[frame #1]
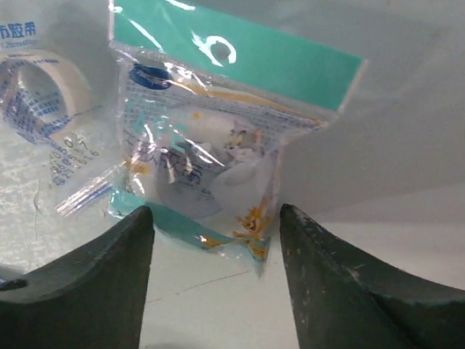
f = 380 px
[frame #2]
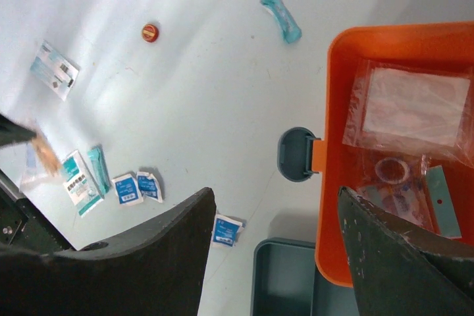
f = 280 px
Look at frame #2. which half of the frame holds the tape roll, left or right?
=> right
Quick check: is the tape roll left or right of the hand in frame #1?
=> left
